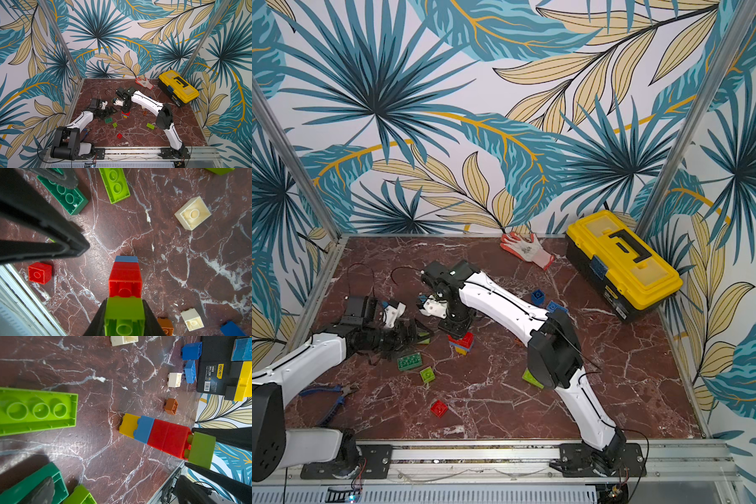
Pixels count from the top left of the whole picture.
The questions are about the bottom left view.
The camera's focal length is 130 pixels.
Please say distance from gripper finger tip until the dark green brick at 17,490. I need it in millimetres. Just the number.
81
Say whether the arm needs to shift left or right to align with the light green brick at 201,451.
right
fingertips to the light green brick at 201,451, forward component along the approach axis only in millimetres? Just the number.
34
